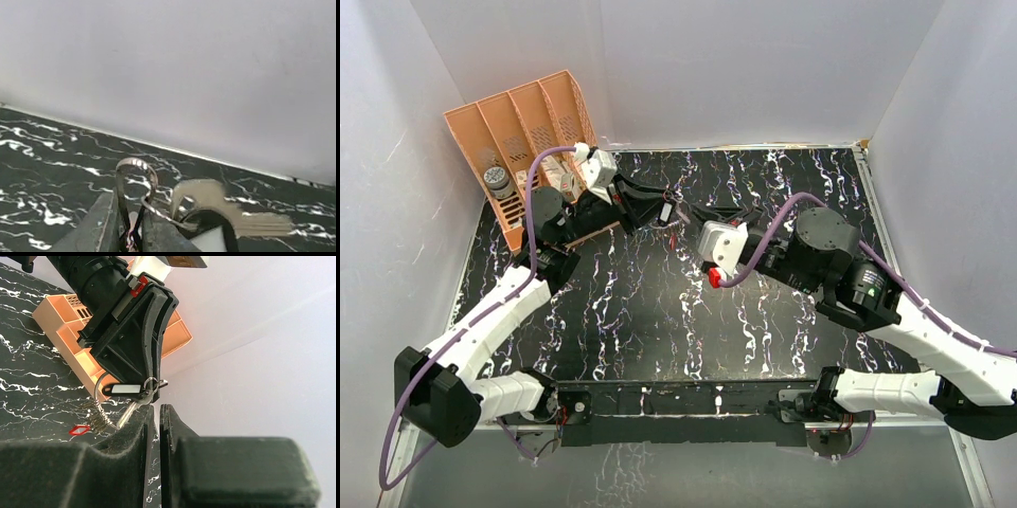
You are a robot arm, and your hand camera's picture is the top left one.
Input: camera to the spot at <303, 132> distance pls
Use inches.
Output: 30.6 inches.
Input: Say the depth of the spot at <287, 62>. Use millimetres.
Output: 718 millimetres.
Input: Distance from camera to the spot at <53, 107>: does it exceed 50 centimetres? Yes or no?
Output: Yes.
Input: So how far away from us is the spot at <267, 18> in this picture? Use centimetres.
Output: 68.9 centimetres.
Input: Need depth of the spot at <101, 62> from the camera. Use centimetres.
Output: 81.2 centimetres.
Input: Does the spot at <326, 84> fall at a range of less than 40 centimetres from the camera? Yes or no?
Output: No.
